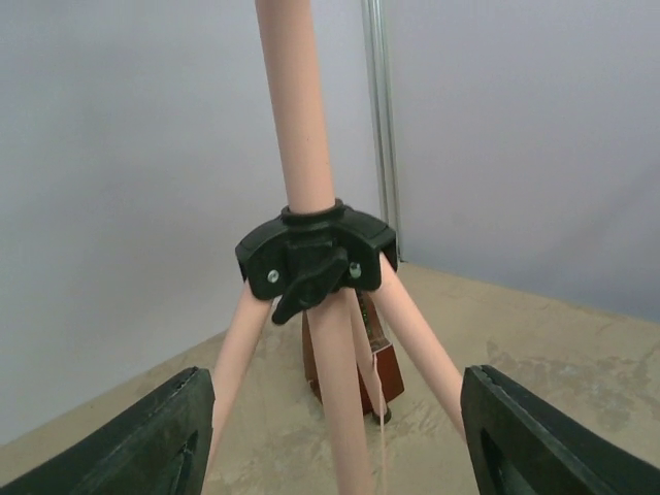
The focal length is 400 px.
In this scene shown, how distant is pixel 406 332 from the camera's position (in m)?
0.155

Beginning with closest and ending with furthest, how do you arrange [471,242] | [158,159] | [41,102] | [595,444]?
[595,444] < [41,102] < [158,159] < [471,242]

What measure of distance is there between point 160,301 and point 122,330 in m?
0.061

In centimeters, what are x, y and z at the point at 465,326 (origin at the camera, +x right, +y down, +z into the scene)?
(19.1, 11.0, 57.2)

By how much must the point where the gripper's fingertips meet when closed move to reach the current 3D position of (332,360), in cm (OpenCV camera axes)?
(-0.1, 1.6, 8.5)

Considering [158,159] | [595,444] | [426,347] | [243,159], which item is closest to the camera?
[595,444]

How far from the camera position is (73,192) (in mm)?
474

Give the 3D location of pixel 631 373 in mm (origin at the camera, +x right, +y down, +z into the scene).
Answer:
(335, 139, 444)

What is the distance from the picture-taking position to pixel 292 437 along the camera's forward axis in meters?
0.424

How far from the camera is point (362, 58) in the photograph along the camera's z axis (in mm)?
758

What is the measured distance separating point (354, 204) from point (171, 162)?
0.375 metres

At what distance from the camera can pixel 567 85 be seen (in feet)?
1.854

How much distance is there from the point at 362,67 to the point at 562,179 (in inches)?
16.07

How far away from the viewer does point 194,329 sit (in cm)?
61.5

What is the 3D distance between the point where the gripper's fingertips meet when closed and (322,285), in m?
0.049

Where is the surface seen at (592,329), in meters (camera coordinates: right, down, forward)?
(0.344, 0.106, 0.526)

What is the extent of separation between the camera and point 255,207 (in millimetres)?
651

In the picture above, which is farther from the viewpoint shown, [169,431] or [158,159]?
[158,159]

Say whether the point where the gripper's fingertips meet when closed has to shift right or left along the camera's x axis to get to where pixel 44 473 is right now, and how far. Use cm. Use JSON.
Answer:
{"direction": "left", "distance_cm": 3.9}

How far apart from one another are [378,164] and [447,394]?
72.1 cm

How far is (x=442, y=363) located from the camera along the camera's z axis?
0.507 feet

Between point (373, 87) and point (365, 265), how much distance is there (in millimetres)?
711

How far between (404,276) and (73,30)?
0.600 meters

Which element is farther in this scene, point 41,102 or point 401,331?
point 41,102

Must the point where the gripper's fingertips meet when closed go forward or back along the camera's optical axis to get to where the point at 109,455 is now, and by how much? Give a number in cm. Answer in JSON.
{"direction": "back", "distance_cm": 3.8}

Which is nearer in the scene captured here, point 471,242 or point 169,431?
point 169,431

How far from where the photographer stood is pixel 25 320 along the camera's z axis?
0.463 m
